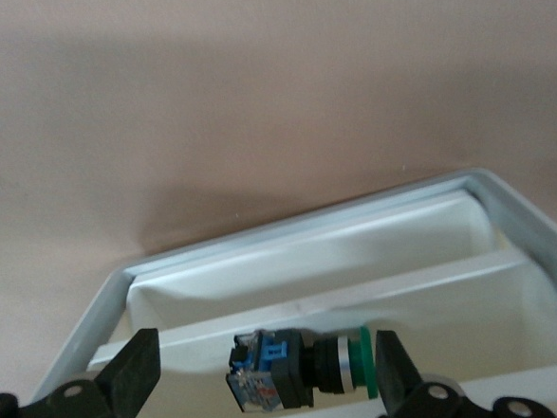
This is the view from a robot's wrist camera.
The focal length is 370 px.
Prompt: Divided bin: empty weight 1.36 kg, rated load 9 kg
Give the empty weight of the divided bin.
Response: 1.36 kg

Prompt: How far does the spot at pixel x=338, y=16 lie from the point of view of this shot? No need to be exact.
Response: About 0.21 m.

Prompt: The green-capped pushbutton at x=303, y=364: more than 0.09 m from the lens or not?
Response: Yes.

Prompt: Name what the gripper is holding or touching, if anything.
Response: a green-capped pushbutton

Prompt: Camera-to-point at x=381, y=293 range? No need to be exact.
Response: About 0.19 m.

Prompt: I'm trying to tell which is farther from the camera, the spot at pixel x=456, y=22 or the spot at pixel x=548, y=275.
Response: The spot at pixel x=456, y=22.

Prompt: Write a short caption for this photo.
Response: Gripper with pushbutton over divided bin

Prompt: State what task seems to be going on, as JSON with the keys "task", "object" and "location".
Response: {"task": "picking or placing", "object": "pushbutton", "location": "white divided bin"}

